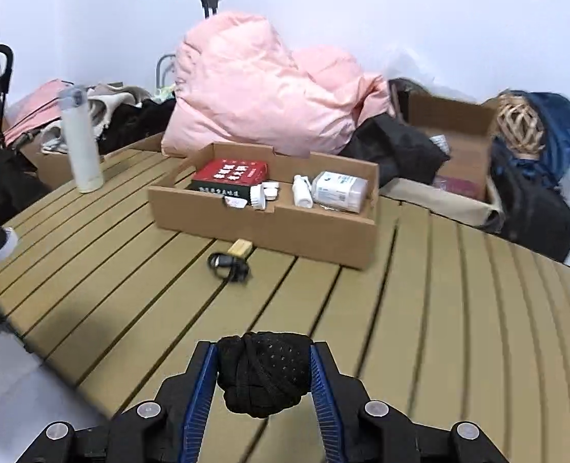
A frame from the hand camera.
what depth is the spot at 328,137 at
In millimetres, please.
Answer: ~591 millimetres.
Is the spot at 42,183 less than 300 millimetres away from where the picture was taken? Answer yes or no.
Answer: No.
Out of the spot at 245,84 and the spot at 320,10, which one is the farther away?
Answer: The spot at 320,10.
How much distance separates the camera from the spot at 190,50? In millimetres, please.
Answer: ~740 millimetres.
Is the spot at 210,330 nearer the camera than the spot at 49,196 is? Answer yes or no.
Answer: Yes.
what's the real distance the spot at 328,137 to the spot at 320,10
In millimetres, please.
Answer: ~614 millimetres.
